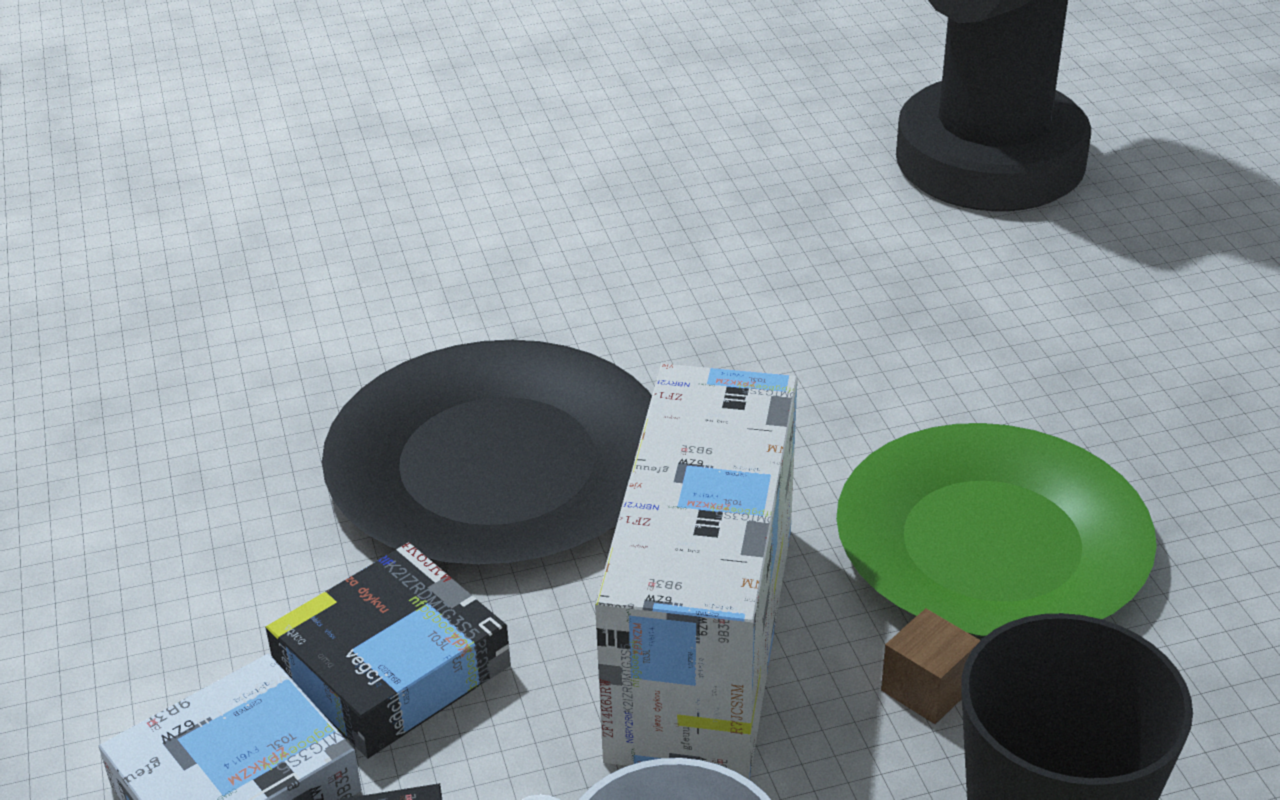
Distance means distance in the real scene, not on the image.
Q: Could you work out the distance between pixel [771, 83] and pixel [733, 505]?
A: 22.7 in
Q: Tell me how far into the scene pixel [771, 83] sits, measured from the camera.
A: 51.9 in
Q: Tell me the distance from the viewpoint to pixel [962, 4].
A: 43.7 in
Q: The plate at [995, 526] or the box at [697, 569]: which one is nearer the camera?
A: the box
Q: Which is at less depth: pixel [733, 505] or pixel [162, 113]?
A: pixel [733, 505]
